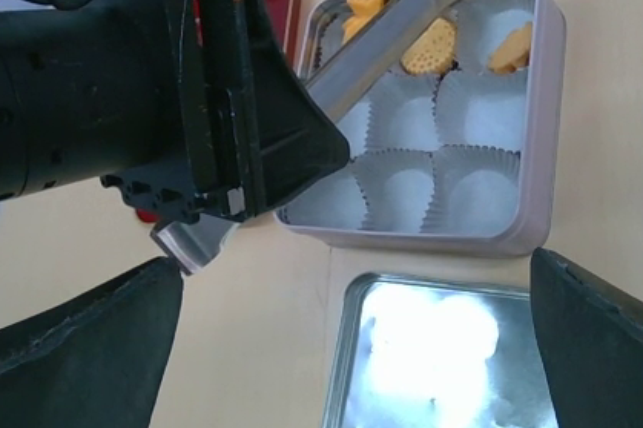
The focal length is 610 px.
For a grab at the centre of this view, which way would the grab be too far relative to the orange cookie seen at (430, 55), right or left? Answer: Left.
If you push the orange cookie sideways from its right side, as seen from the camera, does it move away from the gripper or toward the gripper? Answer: Toward the gripper.
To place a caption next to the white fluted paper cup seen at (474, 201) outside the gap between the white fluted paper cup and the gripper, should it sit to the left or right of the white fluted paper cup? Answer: Right.
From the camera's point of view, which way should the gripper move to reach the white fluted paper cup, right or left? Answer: Right.
